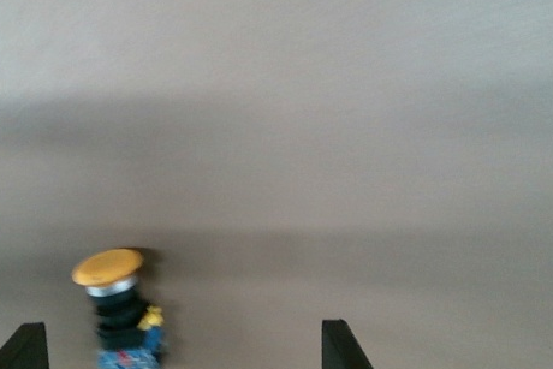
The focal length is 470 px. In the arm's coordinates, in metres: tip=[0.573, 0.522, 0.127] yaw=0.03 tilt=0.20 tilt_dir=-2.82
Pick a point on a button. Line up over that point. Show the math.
Button: at (117, 315)
Where the gripper would land: (234, 221)
Gap right in the picture ≈ -0.073 m
Gap up in the picture ≈ -0.060 m
Picture right, in the arm's axes = (cos(yaw), sin(yaw)) = (cos(0.03), sin(0.03)) = (1.000, 0.030)
Picture up, in the arm's axes = (-sin(yaw), cos(yaw)) = (-0.030, 1.000)
Move = gap right · picture right + gap up · picture up = -0.073 · (1.000, 0.030) + (-0.060) · (-0.030, 1.000) = (-0.071, -0.062) m
New position = tip + move = (0.573, 0.522) + (-0.071, -0.062) = (0.502, 0.460) m
Distance to move = √((-0.071)² + (-0.062)²) = 0.094 m
Lined up before the move (within 0.02 m)? 0.094 ≥ 0.02, so no
